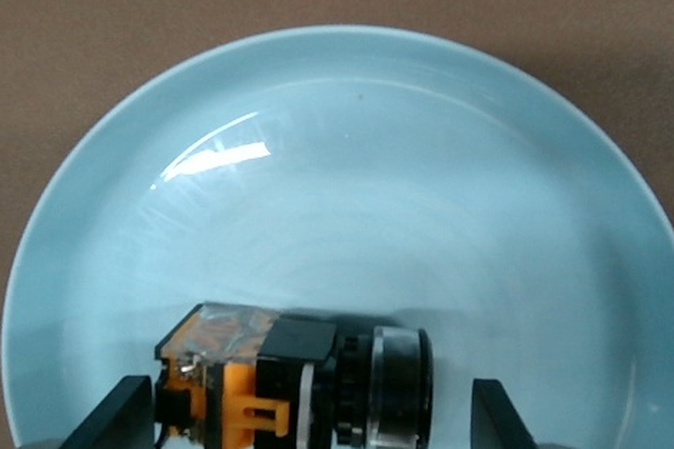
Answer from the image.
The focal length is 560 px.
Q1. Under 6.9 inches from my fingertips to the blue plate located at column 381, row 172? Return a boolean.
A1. True

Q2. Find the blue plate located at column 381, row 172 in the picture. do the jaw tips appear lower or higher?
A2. Lower

